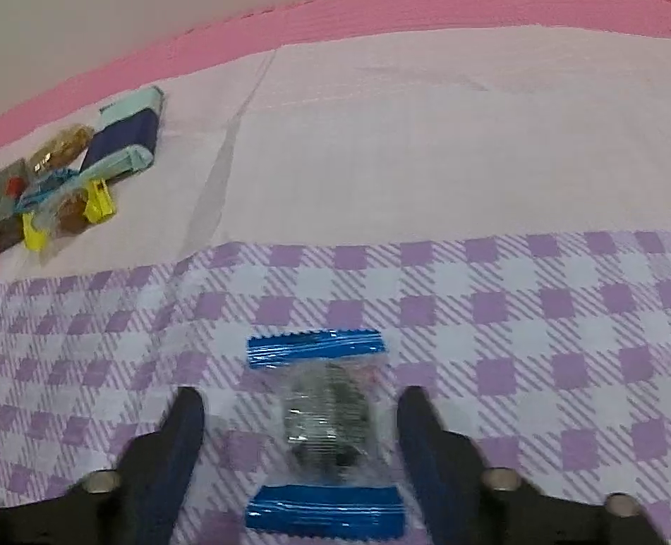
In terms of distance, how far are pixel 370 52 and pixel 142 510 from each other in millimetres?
316

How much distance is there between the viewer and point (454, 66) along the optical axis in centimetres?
25.9

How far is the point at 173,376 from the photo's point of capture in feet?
0.467

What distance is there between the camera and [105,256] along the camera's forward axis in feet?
0.665

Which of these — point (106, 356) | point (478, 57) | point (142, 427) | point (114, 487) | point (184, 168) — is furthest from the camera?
point (478, 57)

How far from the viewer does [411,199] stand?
181 mm

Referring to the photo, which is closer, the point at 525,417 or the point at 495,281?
the point at 525,417

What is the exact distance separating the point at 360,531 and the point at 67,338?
0.153 m

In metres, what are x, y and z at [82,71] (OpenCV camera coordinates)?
(-0.346, -0.286, 0.486)

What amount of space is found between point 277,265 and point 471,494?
0.382 ft

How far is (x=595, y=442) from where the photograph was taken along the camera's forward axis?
10.3cm

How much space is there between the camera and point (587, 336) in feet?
0.410

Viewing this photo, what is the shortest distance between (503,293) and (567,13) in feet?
1.101

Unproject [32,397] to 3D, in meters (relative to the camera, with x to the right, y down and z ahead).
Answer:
(-0.132, 0.055, 0.152)

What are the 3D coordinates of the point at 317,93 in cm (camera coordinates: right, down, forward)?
(-1.0, -11.5, 26.2)

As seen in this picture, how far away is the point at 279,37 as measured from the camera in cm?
35.9

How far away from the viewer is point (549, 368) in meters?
0.122

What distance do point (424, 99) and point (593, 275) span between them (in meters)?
0.144

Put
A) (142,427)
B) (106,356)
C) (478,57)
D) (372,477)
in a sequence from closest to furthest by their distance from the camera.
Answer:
(372,477) < (142,427) < (106,356) < (478,57)

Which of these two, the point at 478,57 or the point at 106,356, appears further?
the point at 478,57

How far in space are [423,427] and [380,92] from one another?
215mm

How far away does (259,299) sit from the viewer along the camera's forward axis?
0.157 metres

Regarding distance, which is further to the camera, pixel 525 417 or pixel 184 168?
pixel 184 168
